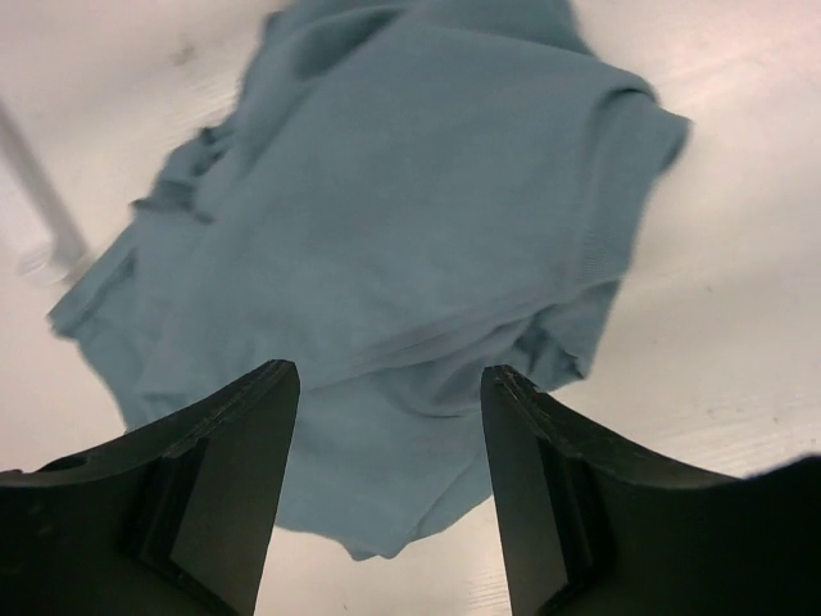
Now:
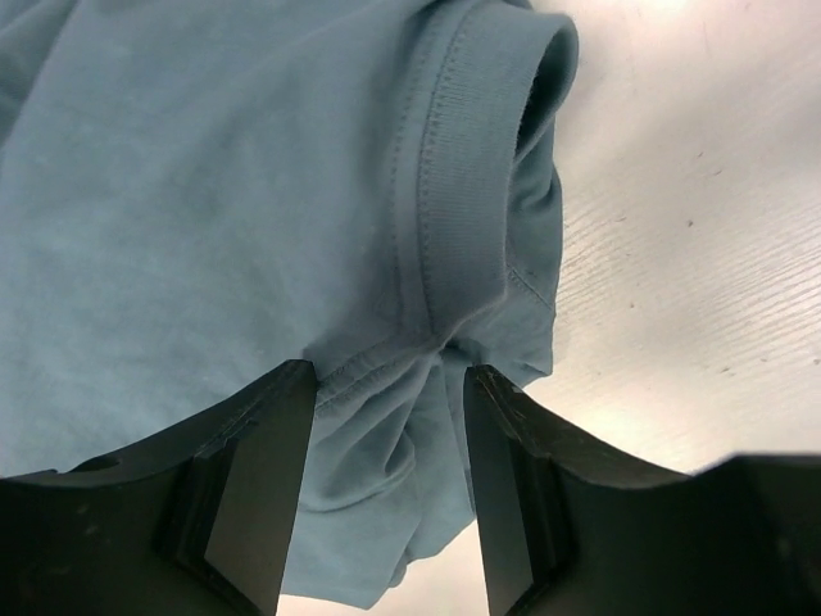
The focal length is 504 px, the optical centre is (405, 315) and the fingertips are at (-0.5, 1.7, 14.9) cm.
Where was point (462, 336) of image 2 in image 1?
[537, 324]
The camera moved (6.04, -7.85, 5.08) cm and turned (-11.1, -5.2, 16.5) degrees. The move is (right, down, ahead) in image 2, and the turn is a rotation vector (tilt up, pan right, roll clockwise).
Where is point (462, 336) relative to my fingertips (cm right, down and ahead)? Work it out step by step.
Match in image 1: (537, 324)
Lens distortion: small
Without the rotation = (537, 324) rotated by (11.1, 5.2, -16.5) degrees = (573, 179)
Parallax in y = 179 − 336 = -157 px
Pixels from centre = 179 − 315 = -136 px
Depth = (focal length × move down − pixels from centre × move ahead) / parallax = (504 × (-7.85) − (-136) × 5.08) / (-157) = (-3956.4 − (-690.88)) / (-157) = -3265.52 / (-157) = 20.8 cm
Right of the camera = (x − centre x) × depth / focal length = (462 − 405) × 20.8 / 504 = 2.4 cm
Down from the camera = (y − centre y) × depth / focal length = (336 − 315) × 20.8 / 504 = 0.9 cm
From the fingertips = (right, down, depth) − fingertips = (2.4, 0.9, 20.8) − (-0.5, 1.7, 14.9) = (2.9, -0.8, 5.9) cm
Between the fingers? no
